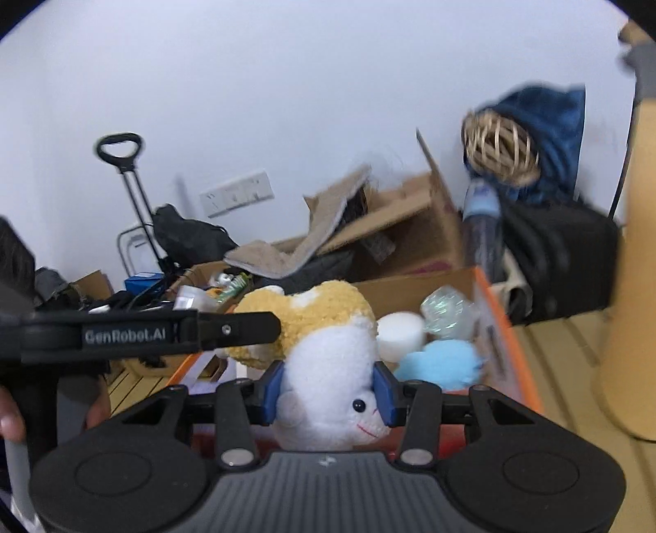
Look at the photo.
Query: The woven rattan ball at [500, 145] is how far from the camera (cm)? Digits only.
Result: 55.9
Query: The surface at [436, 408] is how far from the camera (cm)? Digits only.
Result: 7.9
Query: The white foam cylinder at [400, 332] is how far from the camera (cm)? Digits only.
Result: 32.6
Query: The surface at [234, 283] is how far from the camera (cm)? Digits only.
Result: 55.1
